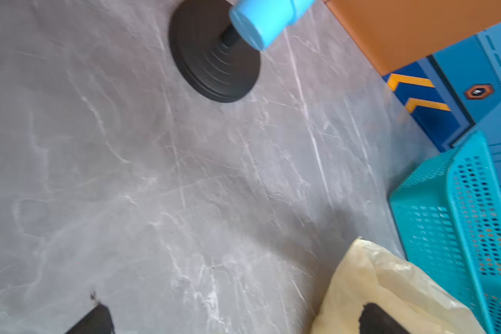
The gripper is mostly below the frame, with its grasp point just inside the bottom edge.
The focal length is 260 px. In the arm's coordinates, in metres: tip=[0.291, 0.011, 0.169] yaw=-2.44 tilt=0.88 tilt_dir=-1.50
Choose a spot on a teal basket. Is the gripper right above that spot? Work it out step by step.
Teal basket: at (447, 204)
Where the gripper would land: (132, 269)
Gap right in the picture ≈ 0.413 m
Gap up in the picture ≈ 0.063 m
Picture right, in the arm's axes = (cos(yaw), sin(yaw)) = (cos(-2.44), sin(-2.44)) = (-0.764, -0.645)
Picture up, in the arm's axes = (-sin(yaw), cos(yaw)) = (0.645, -0.764)
Move = gap right * picture right + gap up * picture up = 0.413 * (-0.764, -0.645) + 0.063 * (0.645, -0.764) = (-0.275, -0.315) m
New position = tip + move = (0.291, 0.011) + (-0.275, -0.315) = (0.016, -0.304) m
Distance to move = sqrt((-0.275)^2 + (-0.315)^2) = 0.418 m
Lined up (within 0.02 m)? 0.418 >= 0.02, so no
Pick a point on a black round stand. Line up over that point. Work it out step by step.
Black round stand: at (216, 61)
Where the gripper would land: (132, 269)
Gap right in the picture ≈ 0.067 m
Gap up in the picture ≈ 0.196 m
Picture right, in the arm's axes = (cos(yaw), sin(yaw)) = (cos(-2.44), sin(-2.44)) = (-0.764, -0.645)
Picture up, in the arm's axes = (-sin(yaw), cos(yaw)) = (0.645, -0.764)
Move = gap right * picture right + gap up * picture up = 0.067 * (-0.764, -0.645) + 0.196 * (0.645, -0.764) = (0.075, -0.193) m
New position = tip + move = (0.291, 0.011) + (0.075, -0.193) = (0.366, -0.182) m
Distance to move = sqrt(0.075^2 + (-0.193)^2) = 0.207 m
Lined up to begin with (within 0.02 m)? 0.207 >= 0.02, so no
